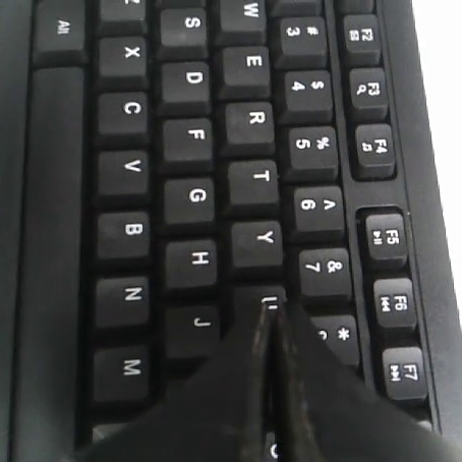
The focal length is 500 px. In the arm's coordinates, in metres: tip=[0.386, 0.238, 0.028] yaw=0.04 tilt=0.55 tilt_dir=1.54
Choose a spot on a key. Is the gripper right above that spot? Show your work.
Key: at (120, 297)
Where the gripper would land: (267, 359)
Gap right in the picture ≈ -0.041 m
Gap up in the picture ≈ 0.017 m
Picture right, in the arm's axes = (cos(yaw), sin(yaw)) = (cos(0.04), sin(0.04)) = (0.999, 0.040)
Picture up, in the arm's axes = (-sin(yaw), cos(yaw)) = (-0.040, 0.999)
Move = gap right × picture right + gap up × picture up = -0.041 × (0.999, 0.040) + 0.017 × (-0.040, 0.999) = (-0.042, 0.015) m
Goal = tip + move = (0.386, 0.238) + (-0.042, 0.015) = (0.344, 0.253) m
Distance to move = √((-0.042)² + 0.015²) = 0.045 m
Lined up (within 0.02 m)? 0.045 ≥ 0.02, so no
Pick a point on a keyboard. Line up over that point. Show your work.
Keyboard: at (188, 165)
Where the gripper would land: (267, 359)
Gap right in the picture ≈ -0.024 m
Gap up in the picture ≈ 0.057 m
Picture right, in the arm's axes = (cos(yaw), sin(yaw)) = (cos(0.04), sin(0.04)) = (0.999, 0.040)
Picture up, in the arm's axes = (-sin(yaw), cos(yaw)) = (-0.040, 0.999)
Move = gap right × picture right + gap up × picture up = -0.024 × (0.999, 0.040) + 0.057 × (-0.040, 0.999) = (-0.026, 0.056) m
Goal = tip + move = (0.386, 0.238) + (-0.026, 0.056) = (0.360, 0.294) m
Distance to move = √((-0.026)² + 0.056²) = 0.062 m
Lined up before the move (within 0.02 m)? 0.062 ≥ 0.02, so no
